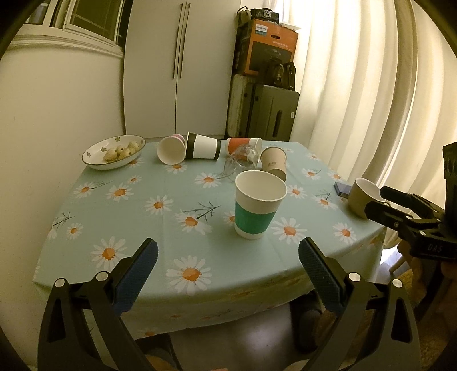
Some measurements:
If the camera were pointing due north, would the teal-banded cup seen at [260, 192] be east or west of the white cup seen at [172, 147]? East.
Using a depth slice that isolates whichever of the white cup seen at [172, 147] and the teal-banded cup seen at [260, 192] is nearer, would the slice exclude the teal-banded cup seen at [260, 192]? No.
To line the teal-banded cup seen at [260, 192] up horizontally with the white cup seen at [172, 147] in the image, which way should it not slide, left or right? Right.
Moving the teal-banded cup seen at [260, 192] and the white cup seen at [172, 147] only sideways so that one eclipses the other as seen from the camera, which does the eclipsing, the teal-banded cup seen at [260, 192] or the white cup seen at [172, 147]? The teal-banded cup.
